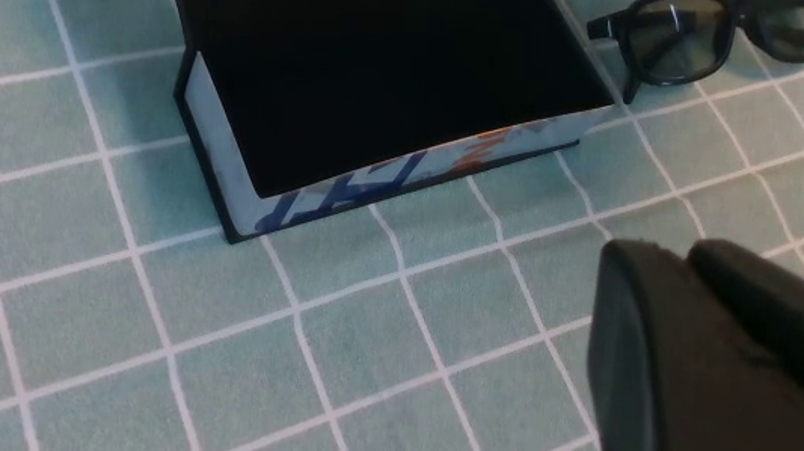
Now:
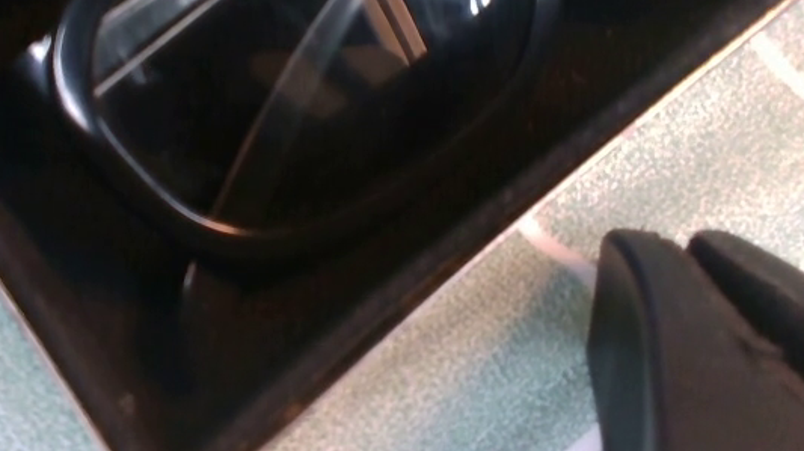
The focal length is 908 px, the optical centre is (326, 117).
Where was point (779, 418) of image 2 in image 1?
on the gripper
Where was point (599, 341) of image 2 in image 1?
on the gripper
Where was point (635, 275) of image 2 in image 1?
on the gripper
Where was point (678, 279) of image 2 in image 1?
on the gripper
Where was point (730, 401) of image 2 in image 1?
on the gripper
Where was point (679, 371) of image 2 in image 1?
on the gripper
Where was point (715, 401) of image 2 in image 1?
on the gripper
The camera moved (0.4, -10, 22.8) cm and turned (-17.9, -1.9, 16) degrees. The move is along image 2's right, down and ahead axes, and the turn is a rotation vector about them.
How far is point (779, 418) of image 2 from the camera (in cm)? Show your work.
Same point in image 1: it moves with the camera, so can't triangulate
Depth by eye: about 7.0 cm
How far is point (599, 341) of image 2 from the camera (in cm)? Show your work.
Same point in image 1: it moves with the camera, so can't triangulate
Depth by eye: about 10.8 cm
